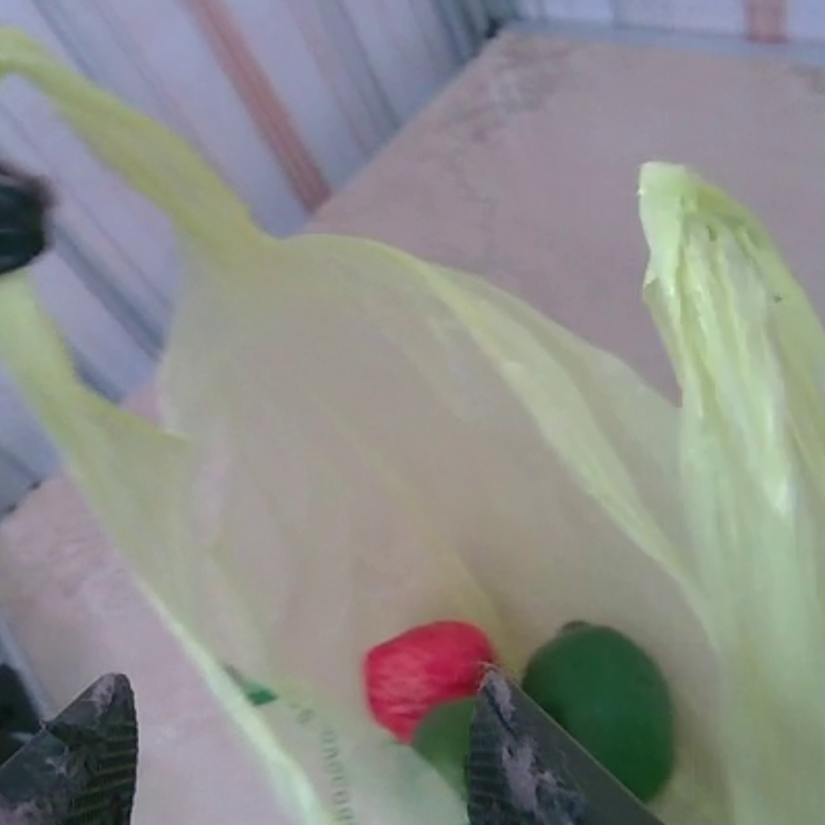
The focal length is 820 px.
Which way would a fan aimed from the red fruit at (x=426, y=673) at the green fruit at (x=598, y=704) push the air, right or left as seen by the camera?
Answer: Right
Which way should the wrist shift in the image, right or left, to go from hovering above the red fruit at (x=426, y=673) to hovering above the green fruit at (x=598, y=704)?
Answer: Right
